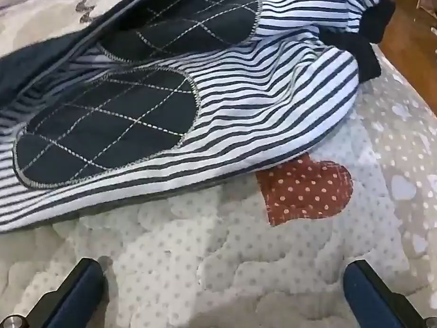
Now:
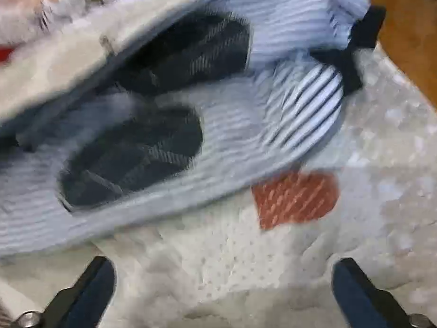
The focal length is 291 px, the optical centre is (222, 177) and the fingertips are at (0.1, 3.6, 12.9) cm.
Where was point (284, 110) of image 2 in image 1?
[295, 90]
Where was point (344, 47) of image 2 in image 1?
[357, 33]
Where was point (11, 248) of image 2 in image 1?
out of view
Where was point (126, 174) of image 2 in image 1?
[101, 148]
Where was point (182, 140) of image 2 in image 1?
[171, 112]
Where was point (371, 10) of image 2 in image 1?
[382, 0]
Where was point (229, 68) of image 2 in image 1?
[230, 39]
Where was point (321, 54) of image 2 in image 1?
[333, 35]
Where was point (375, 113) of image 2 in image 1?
[381, 107]
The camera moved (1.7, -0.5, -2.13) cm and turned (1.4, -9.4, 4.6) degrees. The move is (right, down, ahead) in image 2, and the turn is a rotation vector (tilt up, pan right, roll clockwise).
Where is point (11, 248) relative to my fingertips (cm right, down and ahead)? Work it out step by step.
In image 1: out of view, so can't triangulate
Depth by eye ≈ 13.6 cm
Right of the camera ≈ -12.6 cm
Down from the camera ≈ 4.3 cm
From the fingertips = (right, down, depth) − fingertips = (-12.6, 4.3, 13.6) − (0.1, 3.6, 12.9) = (-12.7, 0.7, 0.7) cm
Between the fingers? no
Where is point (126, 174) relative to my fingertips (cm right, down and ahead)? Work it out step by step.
In image 1: (101, 148)
Lens distortion: too large to triangulate
Depth by eye ≈ 15.0 cm
Right of the camera ≈ -5.1 cm
Down from the camera ≈ -0.2 cm
From the fingertips = (right, down, depth) − fingertips = (-5.1, -0.2, 15.0) − (0.1, 3.6, 12.9) = (-5.2, -3.8, 2.1) cm
Between the fingers? no
